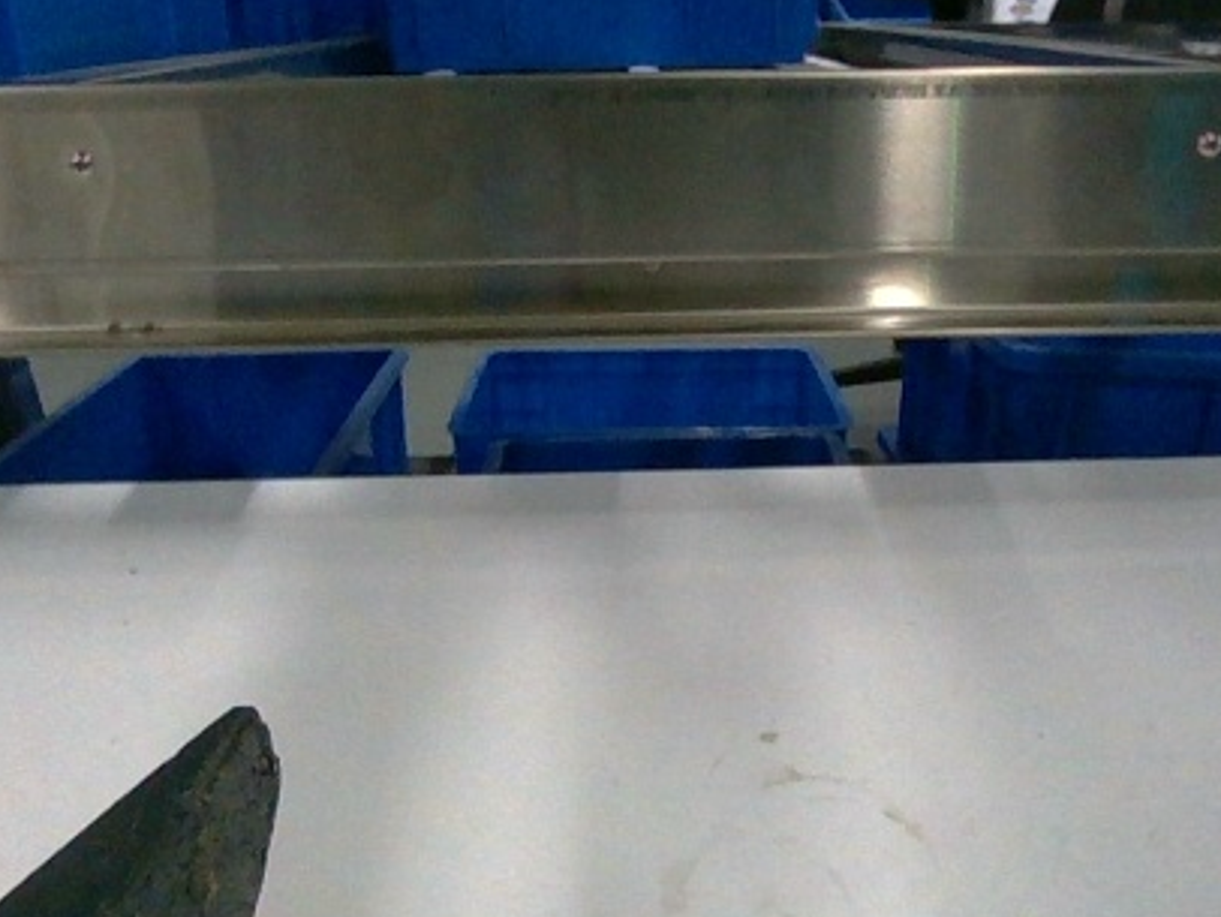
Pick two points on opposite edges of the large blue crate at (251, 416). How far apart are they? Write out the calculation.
Physical span ≈ 35.3 cm
Edge pixels: (45, 421), (400, 413)
Span in pixels = √((400 - 45)² + (421 - 413)²) = 355 px
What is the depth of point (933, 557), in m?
0.488
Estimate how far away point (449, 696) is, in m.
0.418
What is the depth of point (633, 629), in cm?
45.0
